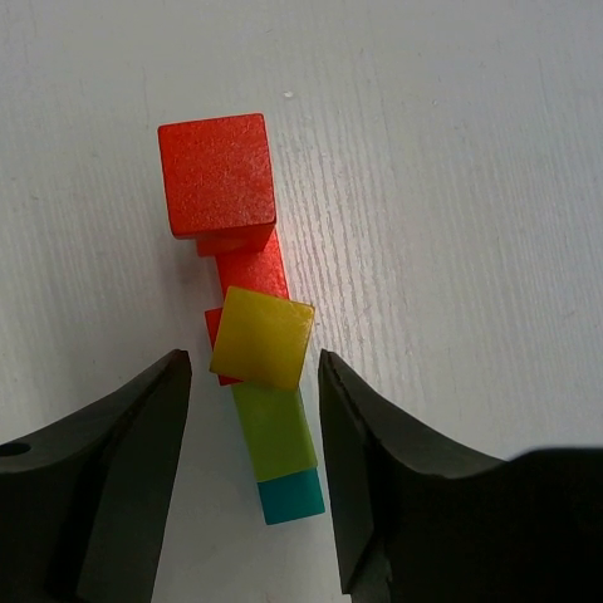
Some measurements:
Input: If the photo is trimmed a little at a time from the bottom, which of the teal block at (292, 496) or the yellow cube at (264, 332) gets cut off first?
Output: the teal block
Input: Under the convention that brightness falls off with distance from the lens in a depth image, which object shows up more brightly, the yellow cube at (264, 332) or the teal block at (292, 496)?
Output: the yellow cube
